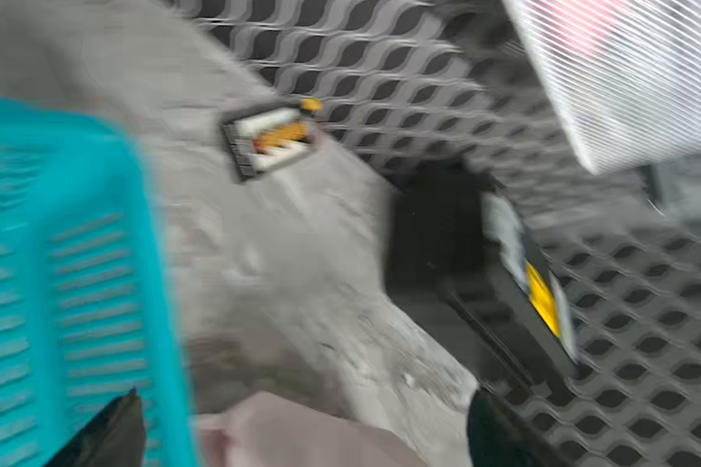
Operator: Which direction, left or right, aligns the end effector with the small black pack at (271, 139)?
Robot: From what I can see, left.
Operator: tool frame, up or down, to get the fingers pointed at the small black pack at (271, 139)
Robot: Move down.
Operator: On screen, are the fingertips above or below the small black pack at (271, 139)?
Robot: The fingertips appear below the small black pack at (271, 139) in the photo.
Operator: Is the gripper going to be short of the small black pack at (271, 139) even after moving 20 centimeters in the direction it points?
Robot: yes
